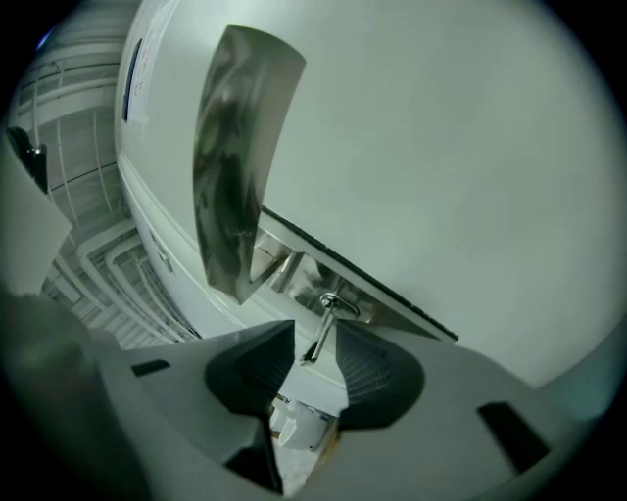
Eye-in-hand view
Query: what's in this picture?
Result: a fisheye view past a gripper's dark-tipped jaws, with a shiny curved metal piece on a pale surface and a slot showing more metal parts beside it.
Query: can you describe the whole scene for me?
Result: it's a round, wide-angle view with black corners and a slightly greenish tint. two dark gripper fingers reach in from the bottom, in front of a big pale panel with a shiny curved metal piece and an opening with metal parts in it. off to the left there's a pale ceiling-like area with lines and pipe-like shapes.
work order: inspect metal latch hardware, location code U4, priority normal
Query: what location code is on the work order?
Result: U4
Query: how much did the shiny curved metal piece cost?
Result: can't tell from the photo
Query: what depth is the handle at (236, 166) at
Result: 3.9 centimeters
